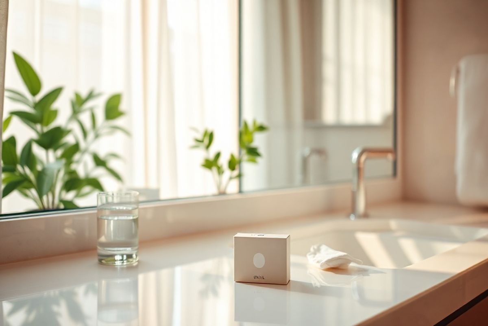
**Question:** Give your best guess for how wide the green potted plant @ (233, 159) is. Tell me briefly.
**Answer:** 0.16 metres wide.

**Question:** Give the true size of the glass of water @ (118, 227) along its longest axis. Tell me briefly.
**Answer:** 0.12 metres end to end.

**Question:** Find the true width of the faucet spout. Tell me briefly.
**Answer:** Probably around 0.11 metres.

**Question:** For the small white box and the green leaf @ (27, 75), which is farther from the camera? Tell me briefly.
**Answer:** The green leaf, by depth.

